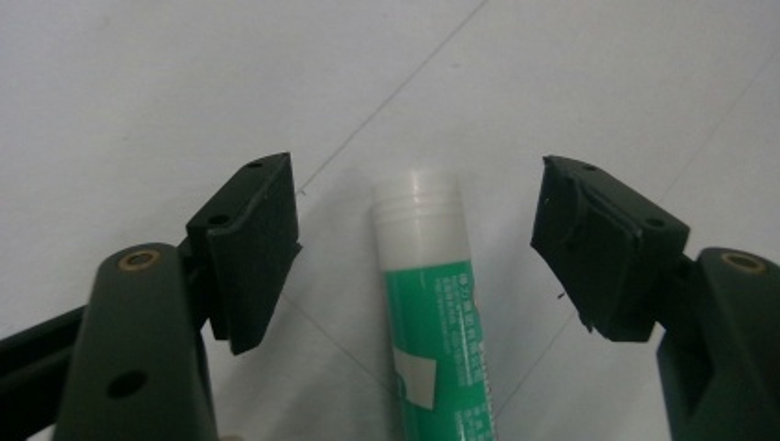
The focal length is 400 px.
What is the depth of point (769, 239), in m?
0.137
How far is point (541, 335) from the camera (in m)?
0.126
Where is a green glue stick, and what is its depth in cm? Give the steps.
Pixel: (418, 206)
Edge pixels: (389, 315), (473, 303)
Apparent size = √((473 − 389)² + (315 − 303)²) = 85 px
Physical size ≈ 2.2 cm
Depth = focal length × physical size / apparent size = 400 × 2.2 / 85 = 10.4 cm
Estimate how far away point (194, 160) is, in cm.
12.4
